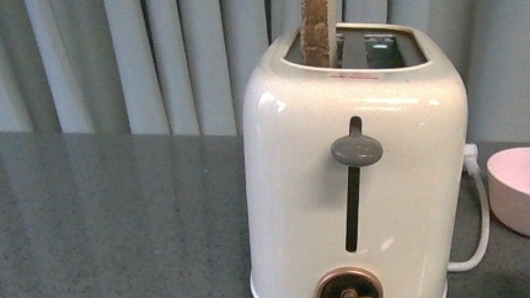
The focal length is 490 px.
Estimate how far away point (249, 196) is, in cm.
28.2
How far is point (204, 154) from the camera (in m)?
0.58
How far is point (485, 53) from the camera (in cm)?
58.0
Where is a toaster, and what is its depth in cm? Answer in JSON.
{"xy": [354, 144], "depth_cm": 22.8}
